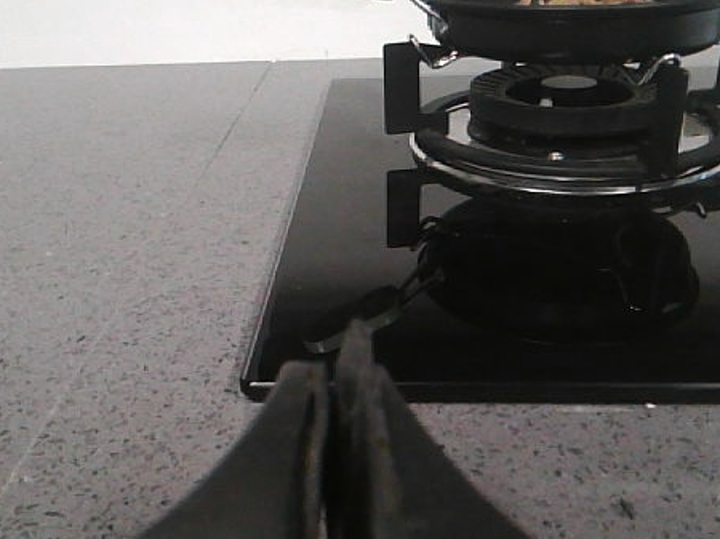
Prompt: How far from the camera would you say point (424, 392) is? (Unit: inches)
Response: Approximately 10.0 inches.

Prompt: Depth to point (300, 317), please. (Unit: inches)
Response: Approximately 11.5 inches.

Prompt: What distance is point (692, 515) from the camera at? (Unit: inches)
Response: Approximately 8.0 inches.

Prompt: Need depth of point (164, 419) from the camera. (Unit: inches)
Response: Approximately 9.6 inches.

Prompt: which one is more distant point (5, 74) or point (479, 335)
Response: Point (5, 74).

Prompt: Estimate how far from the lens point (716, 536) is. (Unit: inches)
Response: Approximately 7.8 inches.

